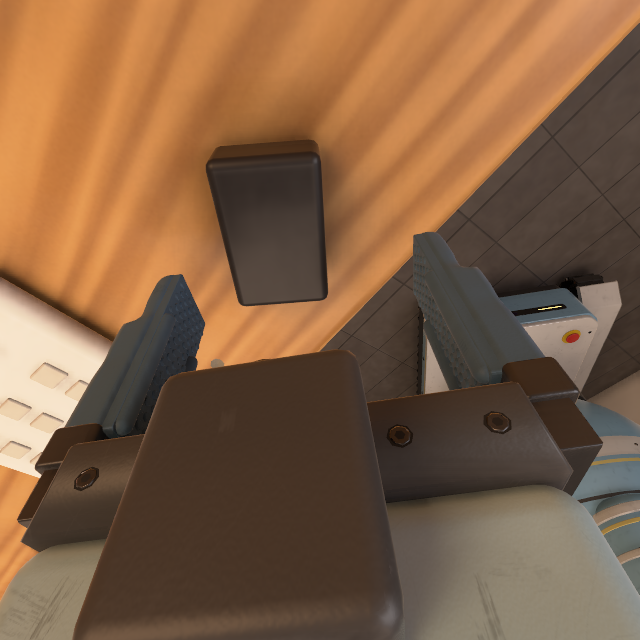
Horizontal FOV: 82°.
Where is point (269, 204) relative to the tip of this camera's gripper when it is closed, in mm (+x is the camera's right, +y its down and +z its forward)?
(-13, -30, -10)

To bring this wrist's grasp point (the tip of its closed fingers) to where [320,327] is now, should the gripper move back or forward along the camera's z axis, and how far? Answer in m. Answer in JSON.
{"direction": "forward", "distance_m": 0.066}

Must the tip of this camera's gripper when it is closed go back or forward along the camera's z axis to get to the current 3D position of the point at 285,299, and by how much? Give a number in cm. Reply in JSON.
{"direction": "forward", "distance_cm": 2.0}

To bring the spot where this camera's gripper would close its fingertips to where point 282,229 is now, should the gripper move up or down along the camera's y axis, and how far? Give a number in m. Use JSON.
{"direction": "up", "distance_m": 0.022}

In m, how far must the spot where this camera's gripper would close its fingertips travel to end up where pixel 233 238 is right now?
0.034

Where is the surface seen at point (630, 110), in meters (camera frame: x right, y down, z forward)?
(0.709, -0.478, 0.834)

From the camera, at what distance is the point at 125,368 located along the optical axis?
109mm

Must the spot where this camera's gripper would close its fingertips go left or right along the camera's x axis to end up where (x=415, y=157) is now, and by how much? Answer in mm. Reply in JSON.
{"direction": "right", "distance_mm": 50}

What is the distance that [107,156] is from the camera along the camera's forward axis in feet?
0.511

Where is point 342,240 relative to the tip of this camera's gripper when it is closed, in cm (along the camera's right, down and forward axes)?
(1.9, -2.4, 2.9)

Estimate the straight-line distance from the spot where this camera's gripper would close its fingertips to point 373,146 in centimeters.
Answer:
6.7

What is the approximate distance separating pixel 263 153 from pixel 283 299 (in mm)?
66

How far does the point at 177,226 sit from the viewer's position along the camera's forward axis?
17.7 cm

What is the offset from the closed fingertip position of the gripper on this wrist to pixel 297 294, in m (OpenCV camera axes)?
(-0.003, 0.004, 0.019)

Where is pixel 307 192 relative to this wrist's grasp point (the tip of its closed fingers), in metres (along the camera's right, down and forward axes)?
(0.003, -0.034, -0.012)

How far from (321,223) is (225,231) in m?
0.041

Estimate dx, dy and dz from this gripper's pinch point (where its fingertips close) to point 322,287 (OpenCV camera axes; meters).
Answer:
(0.009, 0.001, 0.017)

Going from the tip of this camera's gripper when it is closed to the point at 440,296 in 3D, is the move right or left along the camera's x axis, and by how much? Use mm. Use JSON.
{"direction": "right", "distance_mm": 45}

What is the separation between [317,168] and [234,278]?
62 mm

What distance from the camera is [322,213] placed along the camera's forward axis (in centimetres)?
15.2
